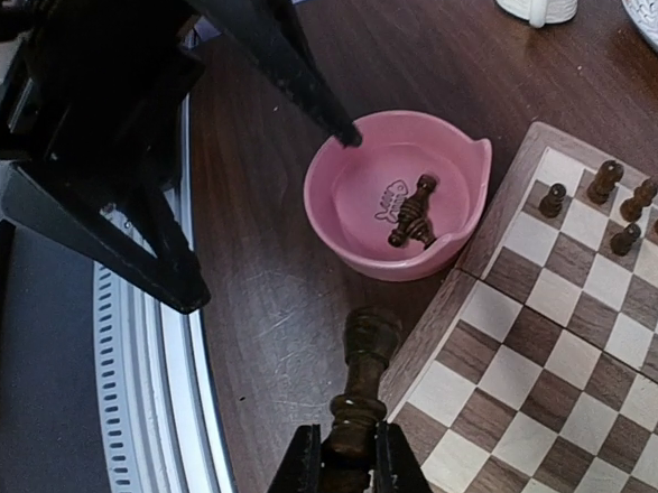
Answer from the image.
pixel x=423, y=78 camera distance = 13.2 inches
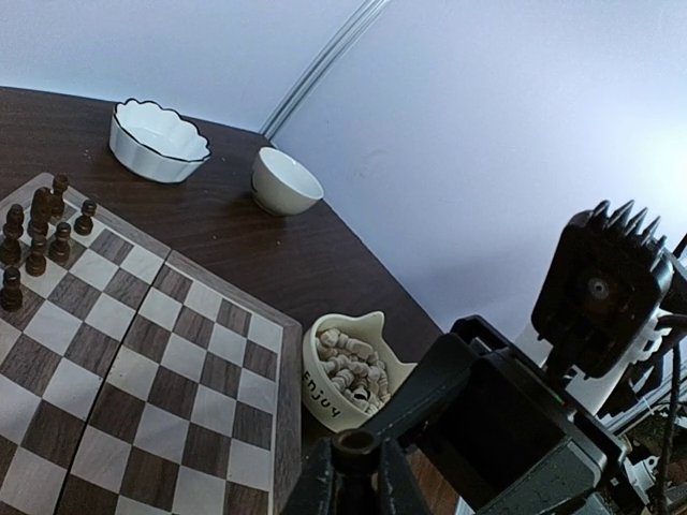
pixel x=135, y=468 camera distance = 5.9 inches
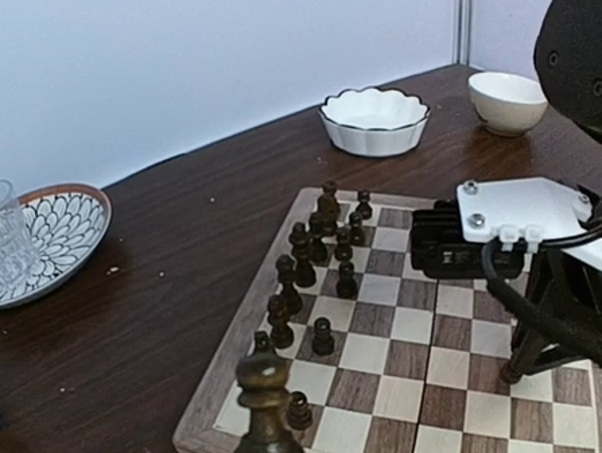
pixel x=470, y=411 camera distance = 9.9 inches
